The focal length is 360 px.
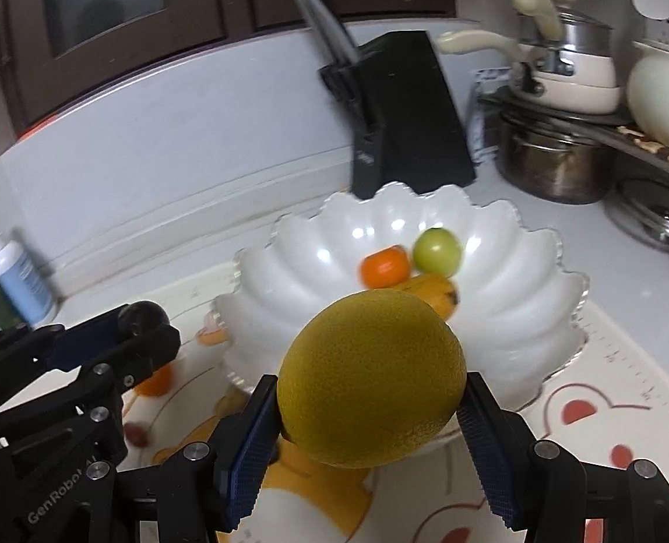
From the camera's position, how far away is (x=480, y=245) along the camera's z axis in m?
0.33

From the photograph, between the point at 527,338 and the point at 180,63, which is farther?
the point at 180,63

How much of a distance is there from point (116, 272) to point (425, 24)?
0.60 metres

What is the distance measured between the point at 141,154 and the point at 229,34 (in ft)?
0.69

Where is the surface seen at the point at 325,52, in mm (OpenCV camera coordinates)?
(-19, -301, 428)

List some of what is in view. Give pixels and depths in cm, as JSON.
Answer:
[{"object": "mango", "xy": [438, 292], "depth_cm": 27.5}, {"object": "green apple", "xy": [438, 251], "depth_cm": 31.2}, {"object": "cartoon bear mat", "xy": [627, 409], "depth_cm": 19.4}, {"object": "white scalloped bowl", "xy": [511, 292], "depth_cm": 29.2}, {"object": "large yellow citrus", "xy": [372, 387], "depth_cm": 8.9}, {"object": "tangerine", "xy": [386, 266], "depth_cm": 30.9}]

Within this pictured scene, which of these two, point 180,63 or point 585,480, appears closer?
point 585,480

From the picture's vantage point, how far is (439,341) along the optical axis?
95 millimetres

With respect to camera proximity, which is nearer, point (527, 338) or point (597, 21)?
point (527, 338)

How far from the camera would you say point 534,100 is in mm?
393

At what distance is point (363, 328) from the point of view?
9.7 cm

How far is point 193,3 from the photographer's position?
0.38m

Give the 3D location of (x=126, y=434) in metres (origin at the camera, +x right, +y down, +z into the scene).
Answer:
(-0.190, 0.142, 0.259)

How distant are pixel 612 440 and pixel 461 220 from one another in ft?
0.82

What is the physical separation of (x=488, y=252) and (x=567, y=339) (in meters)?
0.14

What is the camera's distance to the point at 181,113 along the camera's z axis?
1.352 feet

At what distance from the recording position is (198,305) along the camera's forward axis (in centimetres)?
38.3

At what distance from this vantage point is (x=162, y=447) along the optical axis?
246mm
